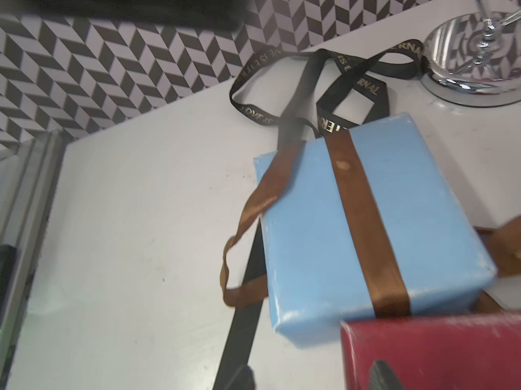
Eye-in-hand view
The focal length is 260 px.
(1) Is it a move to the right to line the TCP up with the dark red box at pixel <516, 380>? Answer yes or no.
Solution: Yes
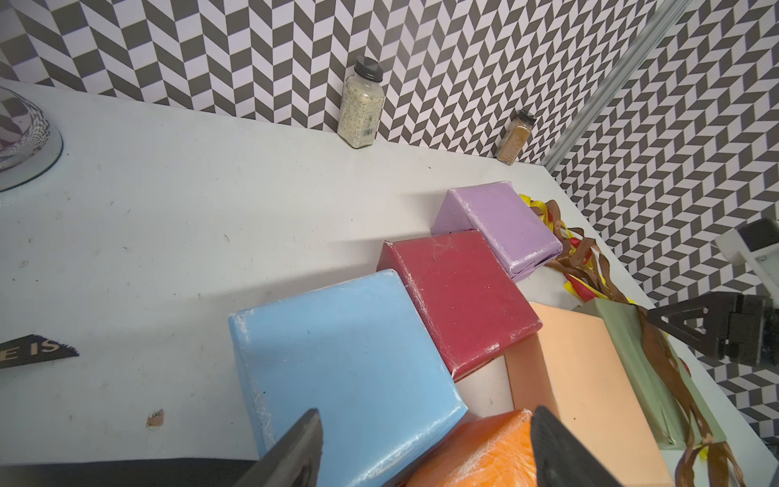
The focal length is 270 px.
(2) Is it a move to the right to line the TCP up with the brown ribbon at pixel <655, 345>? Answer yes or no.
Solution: Yes
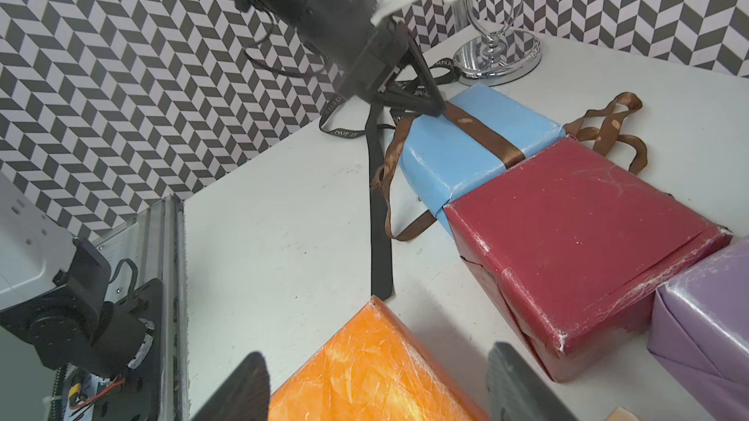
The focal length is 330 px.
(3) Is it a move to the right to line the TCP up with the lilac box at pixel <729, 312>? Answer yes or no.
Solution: Yes
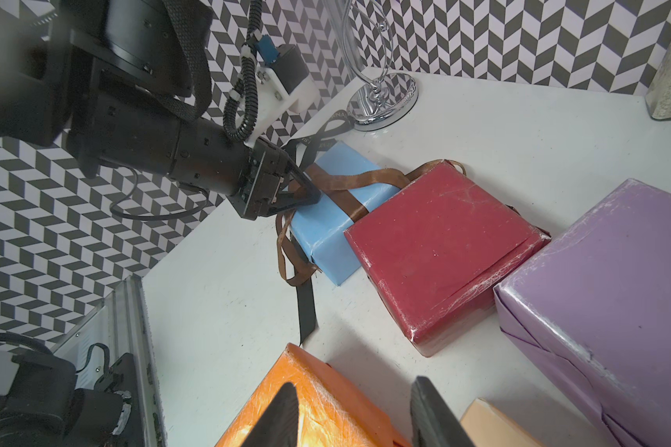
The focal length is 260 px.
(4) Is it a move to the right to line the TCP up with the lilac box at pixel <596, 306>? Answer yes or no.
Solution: Yes
